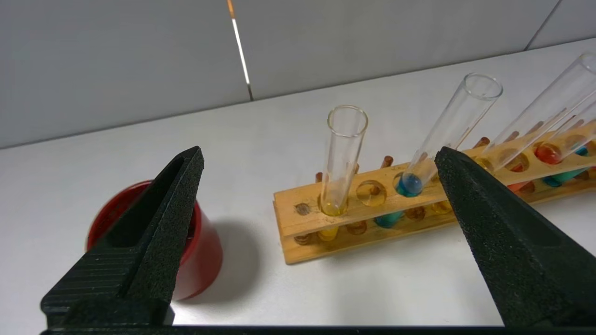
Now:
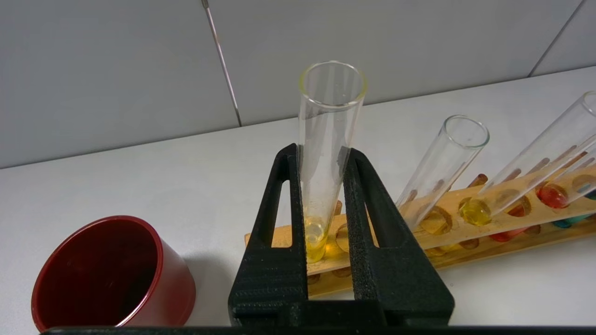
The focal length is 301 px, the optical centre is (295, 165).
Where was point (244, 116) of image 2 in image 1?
[255, 91]
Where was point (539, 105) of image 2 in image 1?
[534, 77]
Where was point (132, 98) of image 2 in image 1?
[150, 73]
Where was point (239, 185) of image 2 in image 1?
[255, 155]
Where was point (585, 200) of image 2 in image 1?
[575, 157]
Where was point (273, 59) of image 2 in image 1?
[285, 33]
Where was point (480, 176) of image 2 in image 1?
[483, 139]
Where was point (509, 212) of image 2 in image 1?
[510, 169]
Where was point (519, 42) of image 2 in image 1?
[517, 15]
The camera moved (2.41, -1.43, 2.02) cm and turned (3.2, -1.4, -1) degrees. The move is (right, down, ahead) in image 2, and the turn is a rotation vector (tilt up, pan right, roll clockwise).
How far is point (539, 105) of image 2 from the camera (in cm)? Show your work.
Same point in image 1: (534, 77)
Lens distortion: small
Corrected for the turn = (534, 77) rotated by (-3.2, 1.4, 1) degrees = (544, 98)
Parallax in y = 98 - 105 = -7 px, too small to triangulate
Estimated depth: about 38.5 cm
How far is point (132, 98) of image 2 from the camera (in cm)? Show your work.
Same point in image 1: (150, 73)
Lens distortion: small
Corrected for the turn = (150, 73) rotated by (-3.2, 1.4, 1) degrees = (163, 90)
Parallax in x = 163 - 132 = 31 px
Pixels from centre = 163 - 295 = -132 px
Depth = (focal length * move right - pixels from centre * move ahead) / parallax = (301 * 2.41 - (-132) * 2.02) / 31 = (725.41 - (-266.64)) / 31 = 992.05 / 31 = 32.0 cm
